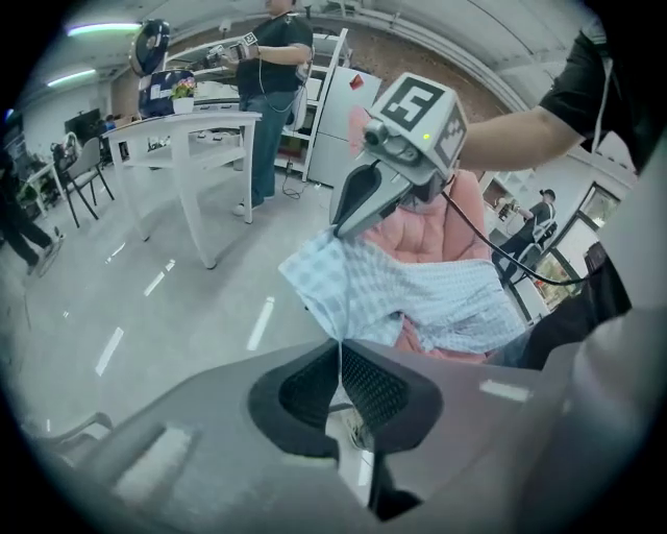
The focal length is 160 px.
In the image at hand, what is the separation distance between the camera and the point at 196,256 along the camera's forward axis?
0.81m

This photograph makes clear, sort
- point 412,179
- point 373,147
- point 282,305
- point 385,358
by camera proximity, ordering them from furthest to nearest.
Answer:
point 282,305, point 373,147, point 412,179, point 385,358

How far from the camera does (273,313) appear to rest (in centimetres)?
75.4

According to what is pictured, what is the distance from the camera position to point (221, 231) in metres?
1.01

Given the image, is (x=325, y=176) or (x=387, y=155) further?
(x=325, y=176)

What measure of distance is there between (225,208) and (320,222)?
0.89m

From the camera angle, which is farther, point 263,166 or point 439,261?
point 263,166

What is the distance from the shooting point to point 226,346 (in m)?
0.58

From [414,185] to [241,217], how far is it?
4.534 ft

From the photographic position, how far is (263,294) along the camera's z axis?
2.642 feet

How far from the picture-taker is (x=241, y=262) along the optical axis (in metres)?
0.90

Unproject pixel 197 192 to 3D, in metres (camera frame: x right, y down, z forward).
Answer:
(-1.442, -0.739, 1.247)

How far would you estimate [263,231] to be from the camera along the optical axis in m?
1.14

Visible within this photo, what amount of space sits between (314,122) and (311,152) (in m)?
0.38

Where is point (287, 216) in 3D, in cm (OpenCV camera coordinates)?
(-42.9, -41.8, 134.7)

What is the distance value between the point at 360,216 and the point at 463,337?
0.54 meters

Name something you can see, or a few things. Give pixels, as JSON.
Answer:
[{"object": "shirt", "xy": [396, 296]}]

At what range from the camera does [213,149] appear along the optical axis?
60.2cm
